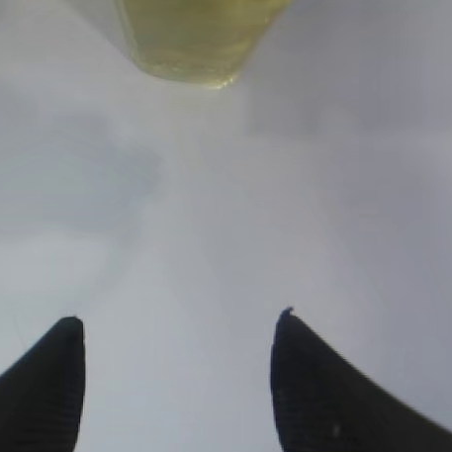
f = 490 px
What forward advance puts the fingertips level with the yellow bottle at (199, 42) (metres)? 0.088 metres
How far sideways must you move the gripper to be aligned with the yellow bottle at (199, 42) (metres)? 0.008 metres right
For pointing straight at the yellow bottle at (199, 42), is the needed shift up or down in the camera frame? Up
